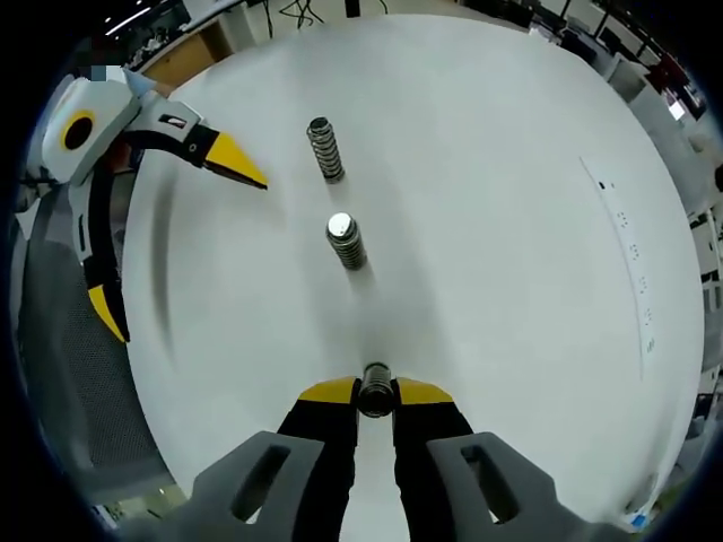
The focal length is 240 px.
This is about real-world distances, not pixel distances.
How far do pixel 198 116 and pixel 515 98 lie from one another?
0.33m

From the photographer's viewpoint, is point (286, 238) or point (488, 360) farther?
point (286, 238)

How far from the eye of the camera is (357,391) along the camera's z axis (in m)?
0.10

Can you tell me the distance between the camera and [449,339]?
148 mm

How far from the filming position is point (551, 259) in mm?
156

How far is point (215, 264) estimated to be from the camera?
163 millimetres

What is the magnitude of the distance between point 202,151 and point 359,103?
0.518ft

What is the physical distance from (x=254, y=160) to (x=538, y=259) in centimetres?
25.7

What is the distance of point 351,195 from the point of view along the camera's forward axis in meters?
0.17

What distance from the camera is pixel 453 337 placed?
0.486 feet

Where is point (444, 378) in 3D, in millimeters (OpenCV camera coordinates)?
(49, 68, 143)

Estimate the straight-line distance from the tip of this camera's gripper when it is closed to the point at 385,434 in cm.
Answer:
4.7

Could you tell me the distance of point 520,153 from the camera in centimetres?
17.7

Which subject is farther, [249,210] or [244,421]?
[249,210]

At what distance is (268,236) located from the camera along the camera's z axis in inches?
6.53

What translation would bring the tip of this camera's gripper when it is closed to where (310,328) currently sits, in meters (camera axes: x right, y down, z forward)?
(-0.044, -0.027, 0.027)

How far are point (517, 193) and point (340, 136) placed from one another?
161 mm

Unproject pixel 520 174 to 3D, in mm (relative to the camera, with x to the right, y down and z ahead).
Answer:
(135, -92, 172)

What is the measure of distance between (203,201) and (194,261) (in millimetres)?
58

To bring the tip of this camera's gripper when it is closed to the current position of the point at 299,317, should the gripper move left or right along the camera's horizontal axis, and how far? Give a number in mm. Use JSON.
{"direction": "left", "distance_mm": 52}

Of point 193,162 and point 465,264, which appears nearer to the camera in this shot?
point 193,162

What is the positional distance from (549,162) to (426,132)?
0.14 metres

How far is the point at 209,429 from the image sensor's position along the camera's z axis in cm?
13.6

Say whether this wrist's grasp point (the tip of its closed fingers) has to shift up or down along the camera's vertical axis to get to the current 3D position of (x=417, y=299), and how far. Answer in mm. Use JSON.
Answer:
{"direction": "up", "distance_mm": 46}

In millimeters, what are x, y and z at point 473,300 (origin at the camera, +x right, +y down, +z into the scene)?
(70, 17, 152)
